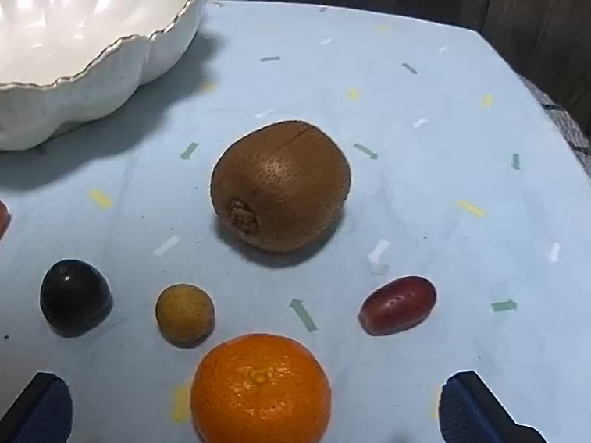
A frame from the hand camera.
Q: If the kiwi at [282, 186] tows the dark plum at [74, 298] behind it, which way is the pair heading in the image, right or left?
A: Right
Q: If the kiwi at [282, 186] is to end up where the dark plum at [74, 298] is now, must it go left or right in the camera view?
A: Left
